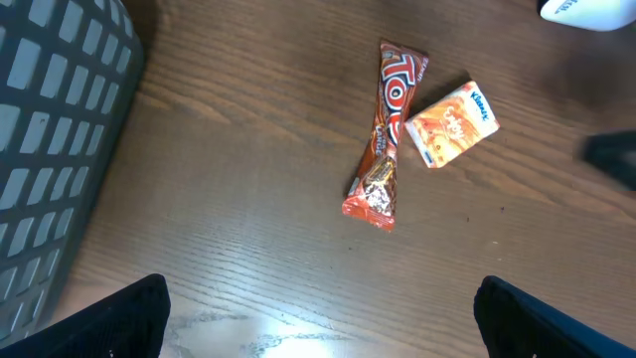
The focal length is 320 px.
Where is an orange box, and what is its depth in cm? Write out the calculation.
Location: (447, 128)
Opposite edges: (417, 148), (487, 104)
Span in pixels = sqrt((487 - 417)^2 + (148 - 104)^2) = 83 px
Real span ≈ 7.7 cm
Distance = focal length * real span / span in pixels = 320 * 7.7 / 83 = 29.7 cm
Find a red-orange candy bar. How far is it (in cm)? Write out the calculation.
Location: (370, 202)
Opposite edges: (366, 221), (407, 49)
Span in pixels = sqrt((407 - 366)^2 + (221 - 49)^2) = 177 px
Real span ≈ 17.0 cm
Distance = focal length * real span / span in pixels = 320 * 17.0 / 177 = 30.7 cm
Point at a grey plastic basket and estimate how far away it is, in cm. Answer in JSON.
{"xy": [72, 55], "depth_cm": 20.2}
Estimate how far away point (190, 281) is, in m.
0.32
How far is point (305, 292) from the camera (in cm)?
32.6
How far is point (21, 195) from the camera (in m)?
0.20
